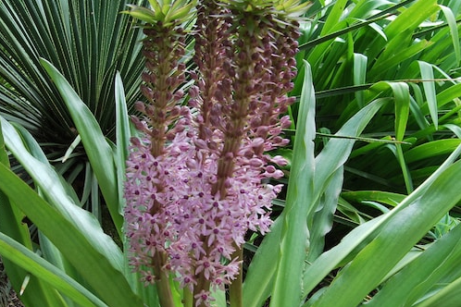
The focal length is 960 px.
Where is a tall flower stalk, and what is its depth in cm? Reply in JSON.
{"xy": [210, 152], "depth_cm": 114.9}
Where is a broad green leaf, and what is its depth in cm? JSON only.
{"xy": [292, 230], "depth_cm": 153.0}
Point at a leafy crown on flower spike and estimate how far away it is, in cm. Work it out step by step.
Position in the image: (163, 7)
Edge pixels: (123, 11), (193, 5)
Size in pixels = sqrt((193 - 123)**2 + (11 - 5)**2) = 70 px
True size ~ 8.4 cm
Distance = focal length * true size / size in pixels = 960 * 8.4 / 70 = 115.2 cm
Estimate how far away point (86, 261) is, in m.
1.272
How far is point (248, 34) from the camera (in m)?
1.095
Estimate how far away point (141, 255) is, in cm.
124.1
